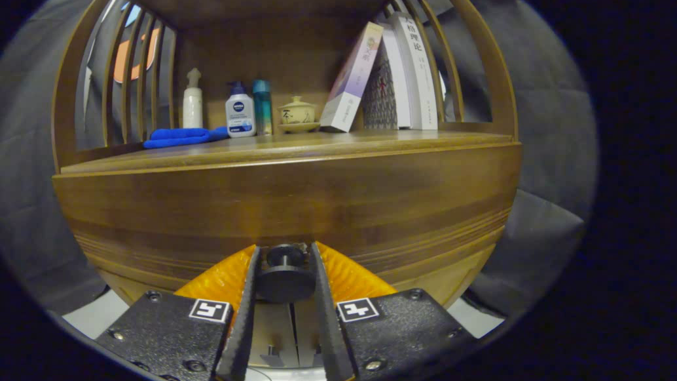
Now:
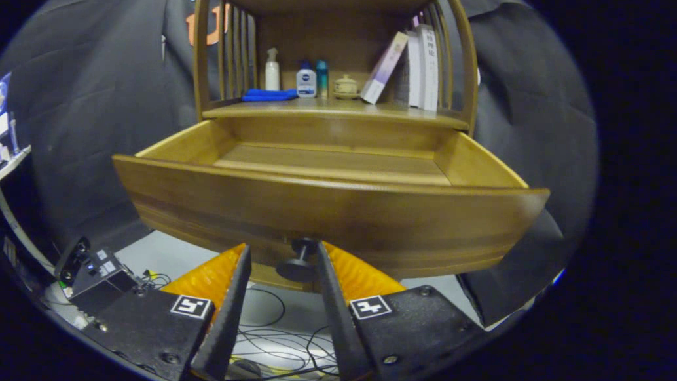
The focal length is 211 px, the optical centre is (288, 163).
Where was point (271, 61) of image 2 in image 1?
[191, 88]
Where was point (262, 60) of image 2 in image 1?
[180, 88]
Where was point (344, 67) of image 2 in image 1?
[292, 88]
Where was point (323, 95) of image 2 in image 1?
[265, 131]
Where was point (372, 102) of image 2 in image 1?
[343, 128]
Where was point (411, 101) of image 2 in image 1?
[399, 120]
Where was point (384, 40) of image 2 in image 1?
[343, 47]
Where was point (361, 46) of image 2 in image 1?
[313, 59]
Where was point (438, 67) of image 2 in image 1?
[431, 65]
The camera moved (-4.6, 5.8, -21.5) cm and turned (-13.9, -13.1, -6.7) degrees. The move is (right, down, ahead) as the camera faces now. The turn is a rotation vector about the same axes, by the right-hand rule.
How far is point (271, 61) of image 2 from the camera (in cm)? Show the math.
Same point in image 1: (191, 88)
Lens distortion: too large to triangulate
Estimated depth: about 60.9 cm
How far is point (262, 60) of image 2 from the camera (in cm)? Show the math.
Same point in image 1: (180, 88)
Lens distortion: too large to triangulate
Estimated depth: about 64.4 cm
